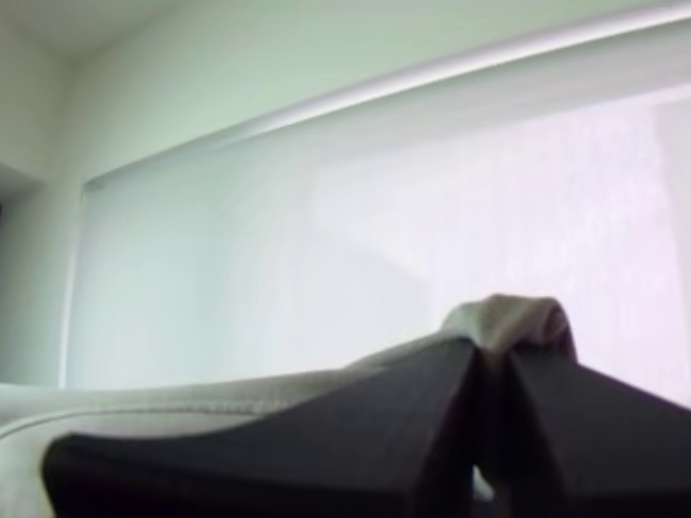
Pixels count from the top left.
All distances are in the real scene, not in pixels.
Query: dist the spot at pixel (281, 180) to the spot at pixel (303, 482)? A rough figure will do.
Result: about 101 cm
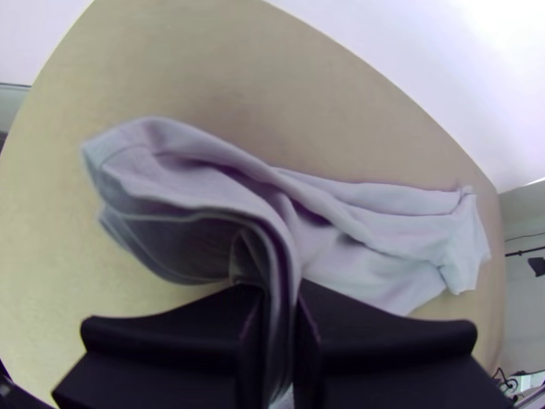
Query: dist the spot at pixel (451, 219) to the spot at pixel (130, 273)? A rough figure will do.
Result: about 45 cm
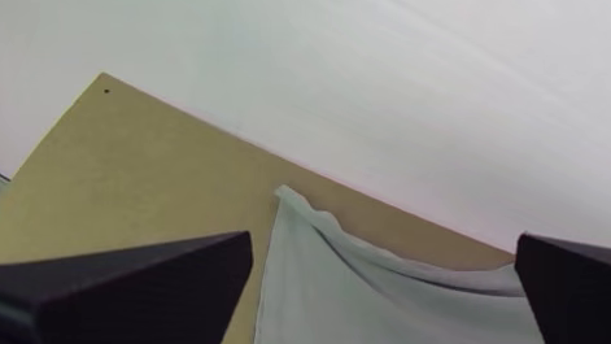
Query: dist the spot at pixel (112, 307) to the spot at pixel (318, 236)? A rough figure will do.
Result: about 45 cm
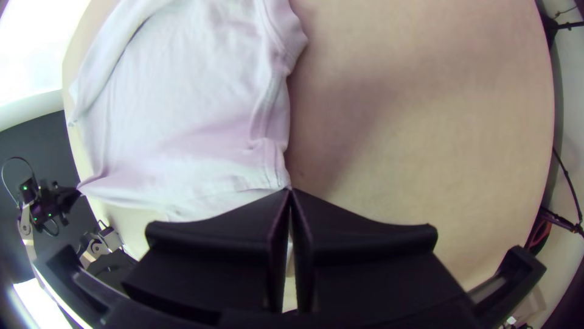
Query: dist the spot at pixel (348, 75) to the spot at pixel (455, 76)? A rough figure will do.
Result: about 9 cm
